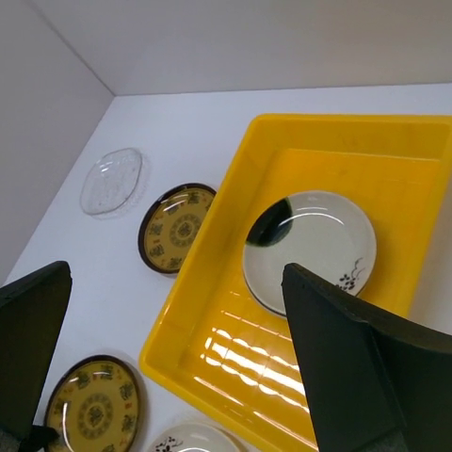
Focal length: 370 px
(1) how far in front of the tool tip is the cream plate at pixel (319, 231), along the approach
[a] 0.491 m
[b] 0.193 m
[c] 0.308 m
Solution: b
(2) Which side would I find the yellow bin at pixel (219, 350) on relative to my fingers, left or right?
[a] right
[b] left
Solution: a
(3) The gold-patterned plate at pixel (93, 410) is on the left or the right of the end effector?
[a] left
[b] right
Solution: a
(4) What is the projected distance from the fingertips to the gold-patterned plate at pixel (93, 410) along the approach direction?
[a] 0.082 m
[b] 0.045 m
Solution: b
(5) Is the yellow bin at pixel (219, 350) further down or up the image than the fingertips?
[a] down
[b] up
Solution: a
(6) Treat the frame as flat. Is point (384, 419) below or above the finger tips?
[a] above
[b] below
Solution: b
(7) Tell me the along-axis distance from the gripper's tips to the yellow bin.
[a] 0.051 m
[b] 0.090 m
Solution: b
